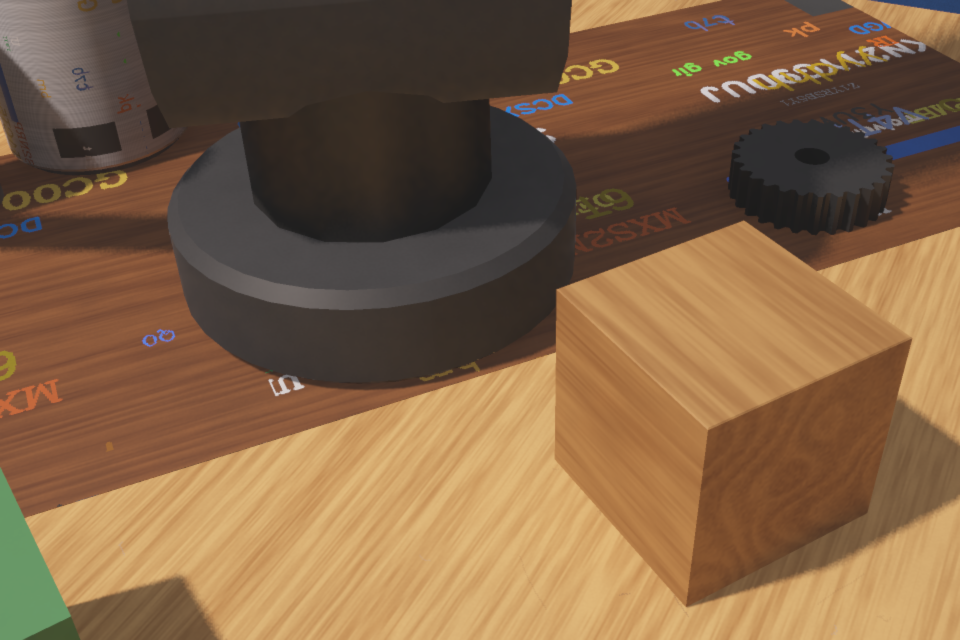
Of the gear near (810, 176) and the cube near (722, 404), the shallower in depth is the cube.
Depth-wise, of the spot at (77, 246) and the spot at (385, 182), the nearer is the spot at (385, 182).
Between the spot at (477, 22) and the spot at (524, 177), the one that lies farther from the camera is the spot at (524, 177).
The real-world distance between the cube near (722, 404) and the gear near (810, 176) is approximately 18.3 centimeters.
